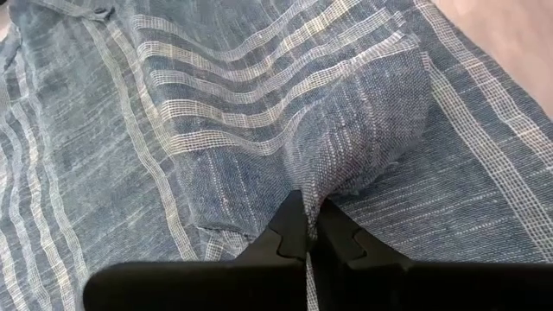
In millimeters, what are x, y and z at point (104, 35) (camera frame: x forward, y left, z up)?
(212, 133, 92)

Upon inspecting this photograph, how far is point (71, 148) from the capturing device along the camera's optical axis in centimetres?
19.4

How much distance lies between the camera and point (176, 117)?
0.442 ft

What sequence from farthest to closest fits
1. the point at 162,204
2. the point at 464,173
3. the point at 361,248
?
the point at 162,204 > the point at 464,173 > the point at 361,248

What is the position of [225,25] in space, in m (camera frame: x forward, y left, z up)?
(0.173, 0.033, 0.081)

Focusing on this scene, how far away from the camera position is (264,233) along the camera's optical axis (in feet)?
0.232

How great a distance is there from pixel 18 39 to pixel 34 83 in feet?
0.211

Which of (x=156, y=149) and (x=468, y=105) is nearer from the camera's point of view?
(x=468, y=105)

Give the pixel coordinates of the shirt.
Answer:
[321,183]

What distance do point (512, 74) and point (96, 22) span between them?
0.897 ft

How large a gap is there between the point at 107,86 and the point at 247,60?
0.107 metres

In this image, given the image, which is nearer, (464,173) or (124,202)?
(464,173)

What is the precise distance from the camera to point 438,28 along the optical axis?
0.131 metres

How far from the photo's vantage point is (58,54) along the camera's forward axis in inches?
8.85

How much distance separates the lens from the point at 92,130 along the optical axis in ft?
0.628

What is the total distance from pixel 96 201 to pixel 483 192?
20.4 cm

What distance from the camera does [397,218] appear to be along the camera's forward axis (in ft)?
0.376

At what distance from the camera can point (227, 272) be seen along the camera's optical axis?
35 millimetres
